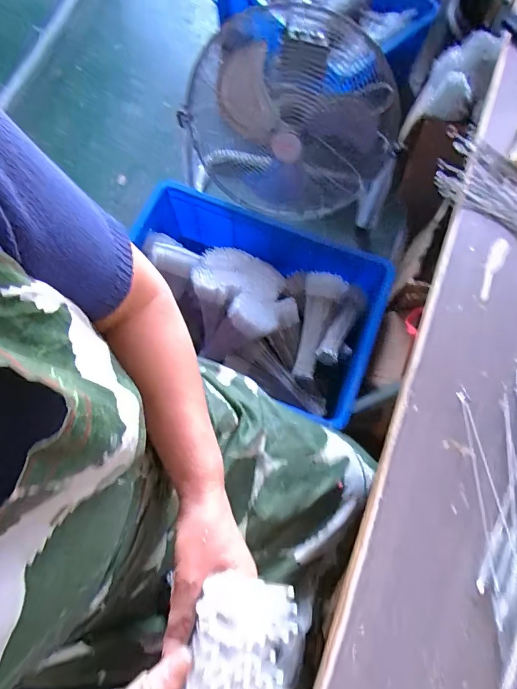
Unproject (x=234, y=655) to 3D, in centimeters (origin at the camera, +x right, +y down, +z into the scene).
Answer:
(-1.4, 18.5, 24.6)

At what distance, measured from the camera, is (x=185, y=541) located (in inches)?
12.82

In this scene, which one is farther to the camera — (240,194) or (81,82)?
(81,82)

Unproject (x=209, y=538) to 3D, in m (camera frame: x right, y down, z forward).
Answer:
(-0.038, 0.153, 0.324)

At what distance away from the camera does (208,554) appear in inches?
12.58

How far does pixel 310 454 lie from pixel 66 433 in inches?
14.61

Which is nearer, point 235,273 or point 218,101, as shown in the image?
point 235,273

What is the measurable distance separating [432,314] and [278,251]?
2.148 ft

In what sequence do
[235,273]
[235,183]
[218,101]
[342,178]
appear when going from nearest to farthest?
[235,273]
[218,101]
[342,178]
[235,183]

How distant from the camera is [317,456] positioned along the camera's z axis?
1.593 ft

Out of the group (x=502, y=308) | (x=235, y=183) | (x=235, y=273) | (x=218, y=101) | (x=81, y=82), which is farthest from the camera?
(x=81, y=82)

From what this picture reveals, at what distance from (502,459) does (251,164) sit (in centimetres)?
103.8

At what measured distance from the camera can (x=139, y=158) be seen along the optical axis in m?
1.423

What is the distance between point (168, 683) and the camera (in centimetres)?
25.5

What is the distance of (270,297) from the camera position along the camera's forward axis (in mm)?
885

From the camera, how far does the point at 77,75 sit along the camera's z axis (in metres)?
1.464

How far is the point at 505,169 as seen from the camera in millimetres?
453

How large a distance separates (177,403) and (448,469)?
0.264 metres

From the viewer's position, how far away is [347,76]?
90.0 cm

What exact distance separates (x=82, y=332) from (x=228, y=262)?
0.651m

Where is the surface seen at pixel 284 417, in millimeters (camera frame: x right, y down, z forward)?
(33, 91, 505)

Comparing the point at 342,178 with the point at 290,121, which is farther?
the point at 342,178

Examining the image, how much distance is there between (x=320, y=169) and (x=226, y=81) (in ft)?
1.049
